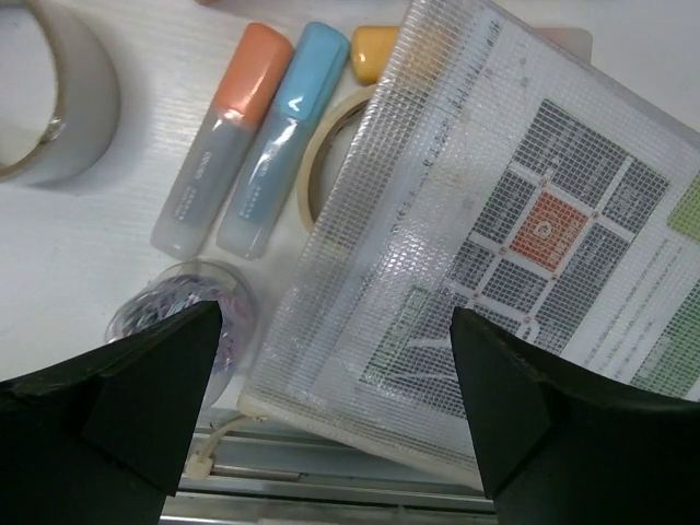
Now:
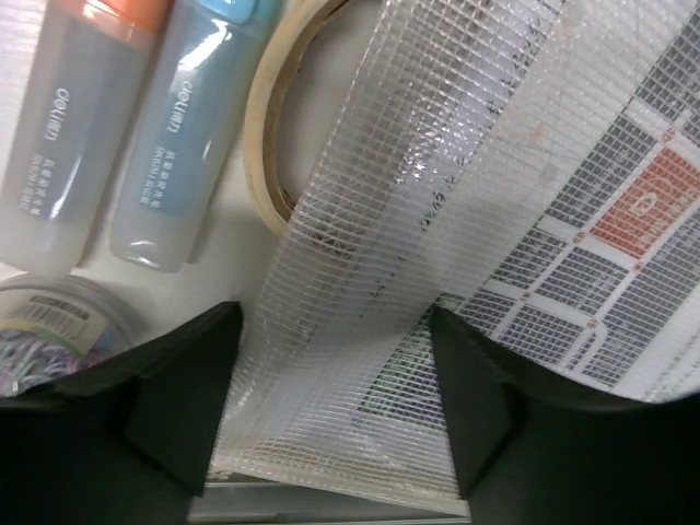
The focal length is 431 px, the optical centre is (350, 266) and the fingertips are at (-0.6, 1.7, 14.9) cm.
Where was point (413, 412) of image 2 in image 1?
[400, 386]
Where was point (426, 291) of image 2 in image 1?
[402, 284]
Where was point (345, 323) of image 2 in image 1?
[347, 304]
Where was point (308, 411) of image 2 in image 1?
[321, 376]
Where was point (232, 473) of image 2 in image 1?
[267, 418]
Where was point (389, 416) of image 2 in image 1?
[382, 387]
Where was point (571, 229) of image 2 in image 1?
[494, 244]
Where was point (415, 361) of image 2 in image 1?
[400, 343]
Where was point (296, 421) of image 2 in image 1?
[312, 382]
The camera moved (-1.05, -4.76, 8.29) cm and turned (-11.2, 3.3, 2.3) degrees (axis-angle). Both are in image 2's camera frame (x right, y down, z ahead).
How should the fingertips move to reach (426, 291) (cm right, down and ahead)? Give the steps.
In image 1: (402, 284)
Lens distortion: small
Corrected for the turn = (402, 284) rotated by (11.2, -3.3, -2.3) degrees = (376, 198)
Disparity in y = 198 − 291 = -93 px
Pixels from centre = 198 − 266 = -68 px
Depth = (focal length × move down − pixels from centre × move ahead) / disparity = (431 × (-4.76) − (-68) × 8.29) / (-93) = (-2051.56 − (-563.72)) / (-93) = -1487.84 / (-93) = 16.0 cm
Right of the camera = (x − centre x) × depth / focal length = (426 − 350) × 16.0 / 431 = 2.8 cm
Down from the camera = (y − centre y) × depth / focal length = (291 − 266) × 16.0 / 431 = 0.9 cm
From the fingertips = (right, down, depth) − fingertips = (2.8, 0.9, 16.0) − (-0.6, 1.7, 14.9) = (3.4, -0.8, 1.1) cm
Would the fingertips close on that exact spot? maybe
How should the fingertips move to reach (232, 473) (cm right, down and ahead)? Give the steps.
In image 1: (267, 418)
Lens distortion: small
Corrected for the turn = (267, 418) rotated by (11.2, -3.3, -2.3) degrees = (250, 333)
Disparity in y = 333 − 473 = -140 px
Pixels from centre = 333 − 266 = 67 px
Depth = (focal length × move down − pixels from centre × move ahead) / disparity = (431 × (-4.76) − 67 × 8.29) / (-140) = (-2051.56 − 555.43) / (-140) = -2606.99 / (-140) = 18.6 cm
Right of the camera = (x − centre x) × depth / focal length = (232 − 350) × 18.6 / 431 = -5.1 cm
Down from the camera = (y − centre y) × depth / focal length = (473 − 266) × 18.6 / 431 = 8.9 cm
From the fingertips = (right, down, depth) − fingertips = (-5.1, 8.9, 18.6) − (-0.6, 1.7, 14.9) = (-4.5, 7.2, 3.7) cm
Would the fingertips close on that exact spot? no
